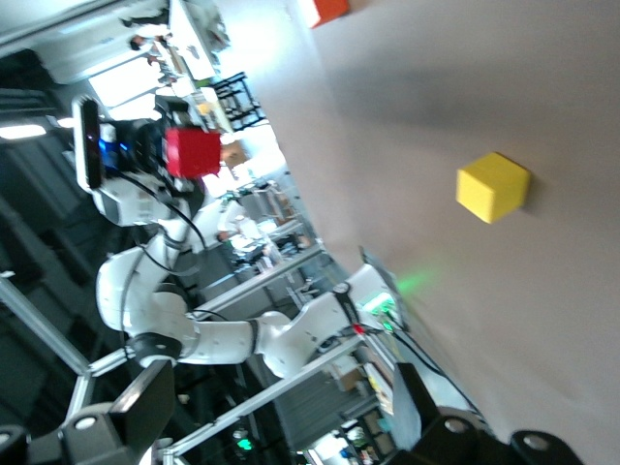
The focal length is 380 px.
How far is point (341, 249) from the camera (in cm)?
135.7
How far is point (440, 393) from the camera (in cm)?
108.8
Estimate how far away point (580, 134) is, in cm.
30.8
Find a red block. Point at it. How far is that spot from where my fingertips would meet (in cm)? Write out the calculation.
Where the fingertips would meet: pixel (287, 370), depth ≈ 16.4 cm
Red block: pixel (192, 149), depth ≈ 44.6 cm
Ahead = object depth - fingertip depth = 44.6 - 16.4 = 28.2 cm
Right of the fingertips ≈ -13.3 cm
Down from the fingertips ≈ -16.0 cm
Distance = √(ahead² + right² + down²) = √(28.2² + (-13.3)² + (-16.0)²) = 35.0 cm
